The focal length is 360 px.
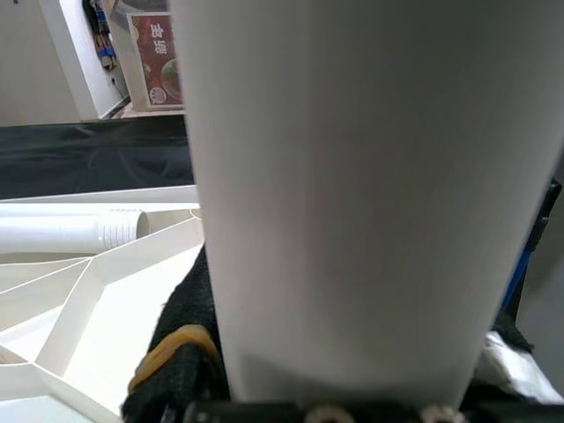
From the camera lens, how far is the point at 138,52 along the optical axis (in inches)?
27.33

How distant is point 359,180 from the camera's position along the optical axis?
0.156ft

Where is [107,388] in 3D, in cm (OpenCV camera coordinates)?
(-11.9, 12.3, 24.0)

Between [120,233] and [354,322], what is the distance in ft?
1.14

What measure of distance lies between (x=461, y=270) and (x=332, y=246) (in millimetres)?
20

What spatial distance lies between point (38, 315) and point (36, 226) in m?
0.10

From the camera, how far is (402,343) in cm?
6.0

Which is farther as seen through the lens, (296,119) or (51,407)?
(51,407)

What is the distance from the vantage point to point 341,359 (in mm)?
63

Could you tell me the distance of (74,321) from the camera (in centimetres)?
28.0

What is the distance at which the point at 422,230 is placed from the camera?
0.05m

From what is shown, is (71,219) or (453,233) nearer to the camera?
(453,233)

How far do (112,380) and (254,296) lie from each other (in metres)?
0.24

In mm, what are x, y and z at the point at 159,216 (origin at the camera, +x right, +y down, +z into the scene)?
(-135, 11, 391)

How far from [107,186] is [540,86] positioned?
0.52 metres

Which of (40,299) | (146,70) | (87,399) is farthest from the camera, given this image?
(146,70)

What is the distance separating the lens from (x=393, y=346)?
60 mm

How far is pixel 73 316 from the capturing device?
281mm

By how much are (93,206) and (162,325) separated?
380 mm

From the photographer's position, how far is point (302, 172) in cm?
4.9

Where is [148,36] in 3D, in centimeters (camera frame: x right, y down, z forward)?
(-25.8, -32.4, 67.9)

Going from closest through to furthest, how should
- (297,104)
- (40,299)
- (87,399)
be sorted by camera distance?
(297,104) < (87,399) < (40,299)

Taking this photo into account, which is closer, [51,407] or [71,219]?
[51,407]
